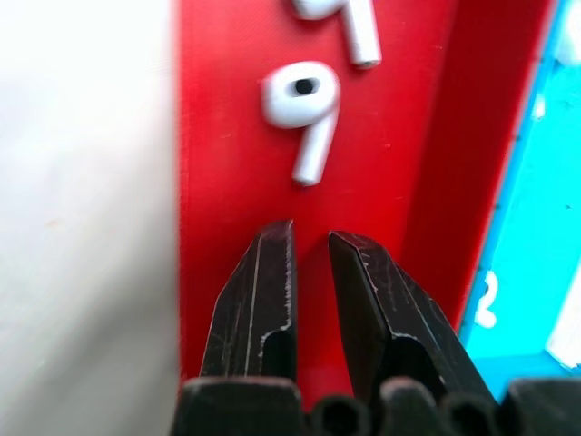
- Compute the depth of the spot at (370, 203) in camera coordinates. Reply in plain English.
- The distance from the camera to the spot at (370, 203) is 11cm.
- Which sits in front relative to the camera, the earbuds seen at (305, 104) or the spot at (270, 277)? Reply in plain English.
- Of the earbuds seen at (305, 104) and the spot at (270, 277), the camera is closer to the spot at (270, 277).
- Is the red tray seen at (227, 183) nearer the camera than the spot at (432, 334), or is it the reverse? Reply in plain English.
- Weighing the red tray seen at (227, 183) against the spot at (432, 334) for camera distance, the nearer is the spot at (432, 334).
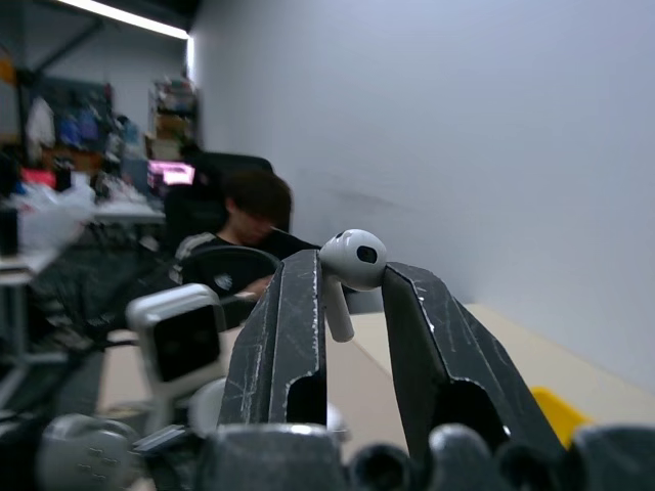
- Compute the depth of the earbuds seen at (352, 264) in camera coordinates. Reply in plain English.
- The distance from the camera to the earbuds seen at (352, 264) is 10cm.
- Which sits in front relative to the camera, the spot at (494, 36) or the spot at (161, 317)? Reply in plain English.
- Of the spot at (494, 36) and the spot at (161, 317), the camera is closer to the spot at (161, 317).
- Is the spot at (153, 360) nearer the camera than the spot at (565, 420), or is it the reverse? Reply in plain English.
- Weighing the spot at (153, 360) against the spot at (565, 420) for camera distance, the nearer is the spot at (153, 360).
